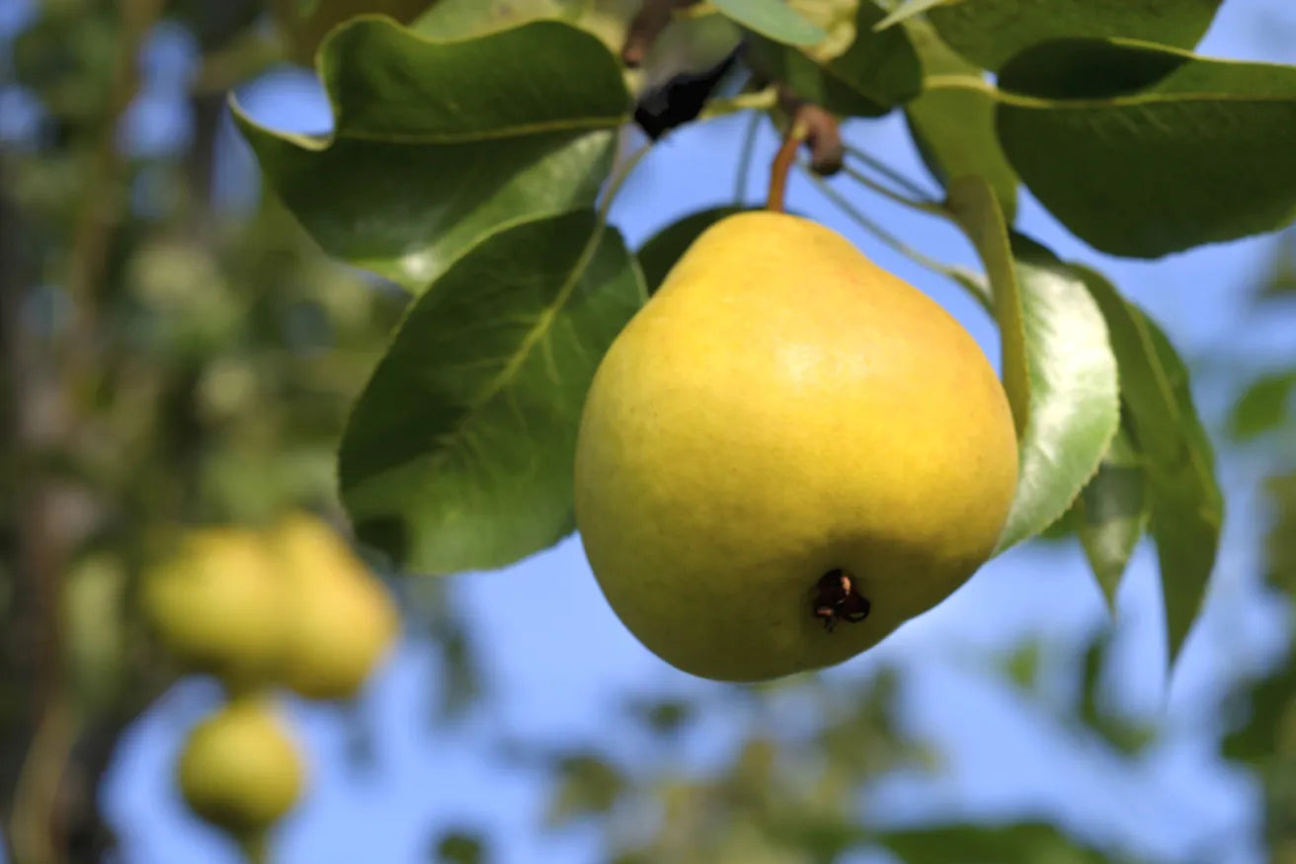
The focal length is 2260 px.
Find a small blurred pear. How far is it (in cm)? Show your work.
Location: (329, 611)
Opposite edges: (308, 515), (348, 697)
Apparent span = sqrt((348 - 308)^2 + (697 - 515)^2) = 186 px
Physical span: about 8.3 cm
Depth = focal length * physical span / apparent span = 2260 * 8.3 / 186 = 100.8 cm
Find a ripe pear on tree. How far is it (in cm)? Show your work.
Location: (785, 456)
Opposite edges: (685, 669), (875, 266)
Apparent span = sqrt((875 - 685)^2 + (669 - 266)^2) = 446 px
Physical span: about 6.7 cm
Depth = focal length * physical span / apparent span = 2260 * 6.7 / 446 = 34.0 cm
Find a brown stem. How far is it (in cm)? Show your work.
Location: (809, 135)
Opposite edges: (780, 211), (818, 107)
Apparent span = sqrt((818 - 780)^2 + (211 - 107)^2) = 111 px
Physical span: about 1.9 cm
Depth = focal length * physical span / apparent span = 2260 * 1.9 / 111 = 38.7 cm
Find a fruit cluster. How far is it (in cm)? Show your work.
Location: (262, 652)
Opposite edges: (231, 833), (287, 517)
Apparent span = sqrt((287 - 231)^2 + (833 - 517)^2) = 321 px
Physical span: about 13.9 cm
Depth = focal length * physical span / apparent span = 2260 * 13.9 / 321 = 97.9 cm
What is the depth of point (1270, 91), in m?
0.358
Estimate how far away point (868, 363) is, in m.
0.336
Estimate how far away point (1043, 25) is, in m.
0.371
